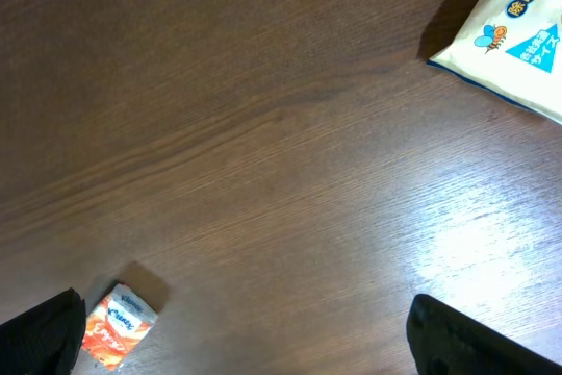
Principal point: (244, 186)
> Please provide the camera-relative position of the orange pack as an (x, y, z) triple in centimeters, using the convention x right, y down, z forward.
(-12.6, 13.9, 33.6)
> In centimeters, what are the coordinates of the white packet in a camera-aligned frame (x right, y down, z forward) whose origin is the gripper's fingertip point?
(19.4, -13.0, 14.3)
